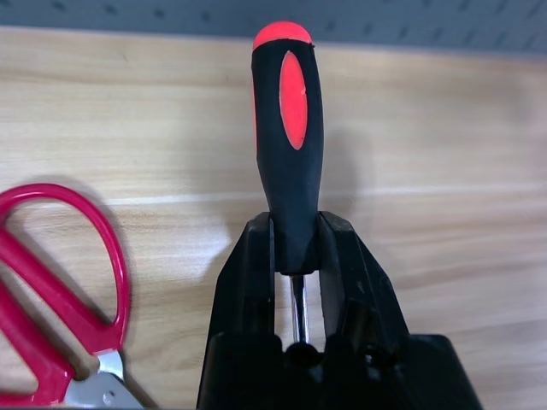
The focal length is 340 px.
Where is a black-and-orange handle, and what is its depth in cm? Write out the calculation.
Location: (287, 145)
Edges: (282, 21), (298, 274)
Apparent span = √((298 - 282)² + (274 - 21)²) = 254 px
True span ≈ 9.0 cm
Depth = focal length · true span / apparent span = 340 · 9.0 / 254 = 12.0 cm
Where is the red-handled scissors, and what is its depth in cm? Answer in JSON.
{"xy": [52, 294], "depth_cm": 14.6}
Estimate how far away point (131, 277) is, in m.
0.158
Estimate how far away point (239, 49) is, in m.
0.202
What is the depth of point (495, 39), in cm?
22.1
